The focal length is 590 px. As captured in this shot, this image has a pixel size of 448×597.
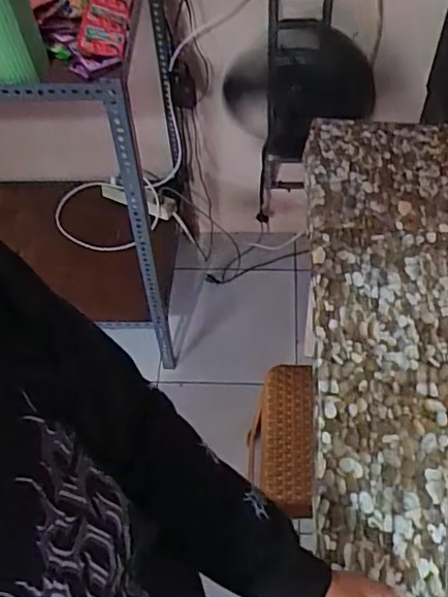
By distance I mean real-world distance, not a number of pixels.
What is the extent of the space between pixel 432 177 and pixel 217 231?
0.866 metres

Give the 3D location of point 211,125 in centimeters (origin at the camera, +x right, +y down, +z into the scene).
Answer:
(-3.4, -46.7, 158.4)

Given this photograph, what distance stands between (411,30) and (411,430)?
3.279ft

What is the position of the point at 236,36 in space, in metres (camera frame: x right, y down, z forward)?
(0.032, -0.630, 1.410)

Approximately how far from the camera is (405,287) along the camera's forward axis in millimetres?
917

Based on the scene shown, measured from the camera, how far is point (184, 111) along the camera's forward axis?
155.1 cm

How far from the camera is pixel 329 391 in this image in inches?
32.97

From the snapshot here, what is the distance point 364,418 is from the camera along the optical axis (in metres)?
0.813

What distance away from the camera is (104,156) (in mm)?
1646

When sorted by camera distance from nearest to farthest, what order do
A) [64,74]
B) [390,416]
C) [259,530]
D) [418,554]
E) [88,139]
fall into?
[259,530], [418,554], [390,416], [64,74], [88,139]

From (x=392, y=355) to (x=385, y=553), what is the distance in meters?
0.275

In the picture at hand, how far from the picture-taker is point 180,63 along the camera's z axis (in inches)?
56.87

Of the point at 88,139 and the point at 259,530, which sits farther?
the point at 88,139

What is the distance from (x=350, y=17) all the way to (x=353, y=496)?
107.8cm

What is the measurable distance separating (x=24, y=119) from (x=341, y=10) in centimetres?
89.3

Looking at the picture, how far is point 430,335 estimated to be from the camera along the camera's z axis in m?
0.870

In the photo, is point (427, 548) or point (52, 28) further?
point (52, 28)

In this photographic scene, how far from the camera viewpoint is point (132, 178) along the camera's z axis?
1.058 m

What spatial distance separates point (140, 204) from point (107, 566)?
0.869 meters

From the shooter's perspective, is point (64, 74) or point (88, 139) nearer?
point (64, 74)

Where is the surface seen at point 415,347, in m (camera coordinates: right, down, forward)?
(0.284, 0.073, 0.862)

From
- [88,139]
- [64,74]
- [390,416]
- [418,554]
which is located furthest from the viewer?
[88,139]

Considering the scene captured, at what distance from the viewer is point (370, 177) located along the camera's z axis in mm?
1051
